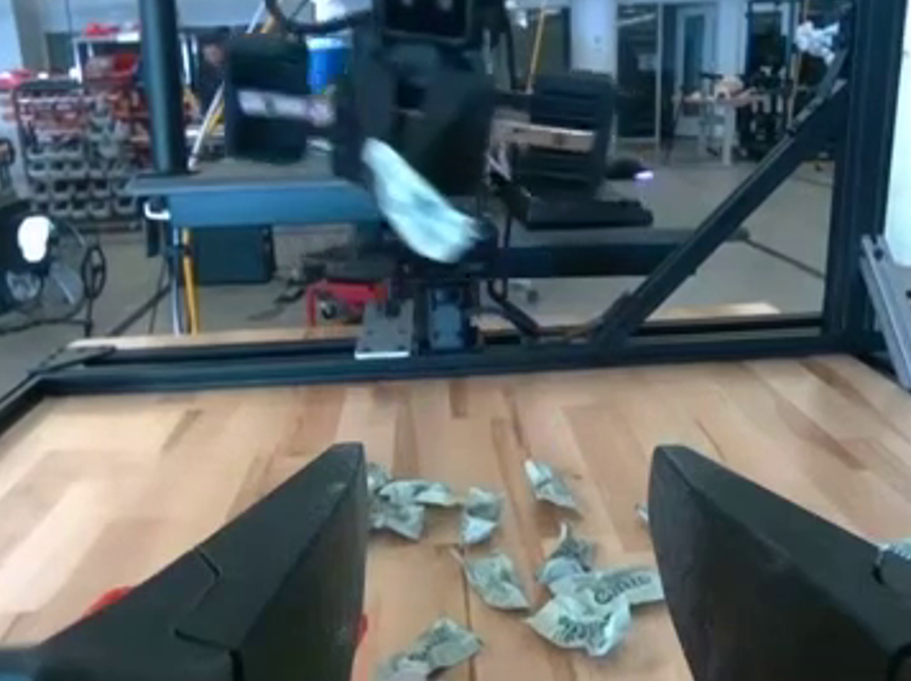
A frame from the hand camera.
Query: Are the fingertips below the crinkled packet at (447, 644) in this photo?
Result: no
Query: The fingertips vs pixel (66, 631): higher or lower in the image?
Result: higher
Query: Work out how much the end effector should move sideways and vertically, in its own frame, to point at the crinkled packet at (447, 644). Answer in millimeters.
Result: left 6 millimeters, then down 204 millimeters
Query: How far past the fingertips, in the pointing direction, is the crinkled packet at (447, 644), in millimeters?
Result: approx. 209 millimeters
